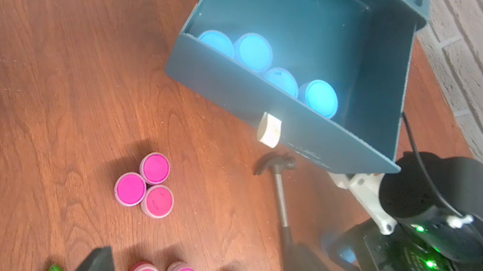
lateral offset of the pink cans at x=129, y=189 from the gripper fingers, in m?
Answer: left by 0.078 m
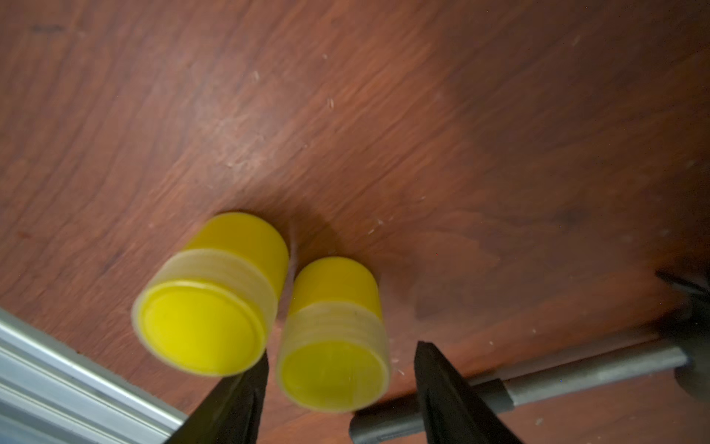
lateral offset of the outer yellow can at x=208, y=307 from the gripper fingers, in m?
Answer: left by 0.035 m
